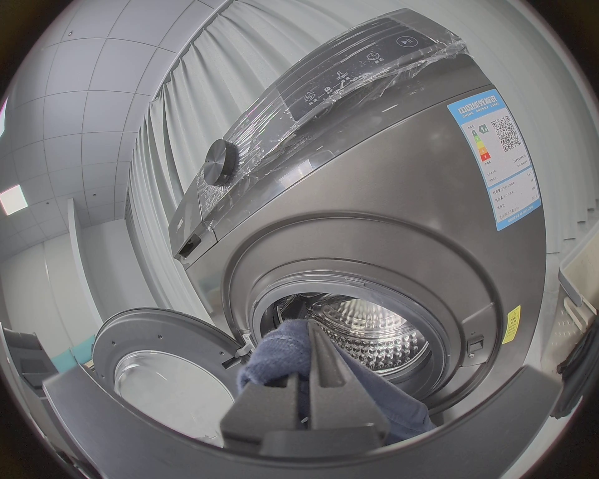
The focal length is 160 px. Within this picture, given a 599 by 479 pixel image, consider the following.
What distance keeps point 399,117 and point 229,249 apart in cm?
24.9

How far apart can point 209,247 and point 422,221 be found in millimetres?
290

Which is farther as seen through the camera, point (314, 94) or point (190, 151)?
point (190, 151)

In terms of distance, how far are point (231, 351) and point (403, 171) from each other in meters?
0.392

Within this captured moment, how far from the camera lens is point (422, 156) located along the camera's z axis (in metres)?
0.099

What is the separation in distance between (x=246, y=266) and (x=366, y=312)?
0.438m

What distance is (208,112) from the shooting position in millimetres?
831

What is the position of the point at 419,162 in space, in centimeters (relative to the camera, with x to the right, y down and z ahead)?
(9.3, -6.0, 10.2)

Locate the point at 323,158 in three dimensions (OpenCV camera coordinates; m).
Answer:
(0.021, -0.071, 0.133)

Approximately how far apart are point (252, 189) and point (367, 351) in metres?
0.548

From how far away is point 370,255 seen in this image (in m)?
0.150

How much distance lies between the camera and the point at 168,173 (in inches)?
41.29

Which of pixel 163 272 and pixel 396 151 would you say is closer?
pixel 396 151

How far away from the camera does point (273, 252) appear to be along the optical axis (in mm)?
203

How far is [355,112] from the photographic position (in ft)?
0.356

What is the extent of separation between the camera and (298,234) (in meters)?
0.177

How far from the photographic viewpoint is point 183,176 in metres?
1.043

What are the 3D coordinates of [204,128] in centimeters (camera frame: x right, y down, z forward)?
(-65.4, -75.9, 87.3)

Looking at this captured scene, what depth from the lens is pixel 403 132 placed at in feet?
0.327

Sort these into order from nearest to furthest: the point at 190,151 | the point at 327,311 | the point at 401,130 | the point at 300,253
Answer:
the point at 401,130 → the point at 300,253 → the point at 327,311 → the point at 190,151

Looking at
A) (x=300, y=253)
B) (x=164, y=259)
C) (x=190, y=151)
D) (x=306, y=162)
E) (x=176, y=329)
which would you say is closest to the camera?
(x=306, y=162)

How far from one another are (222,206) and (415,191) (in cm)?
21.6

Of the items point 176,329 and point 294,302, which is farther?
point 294,302
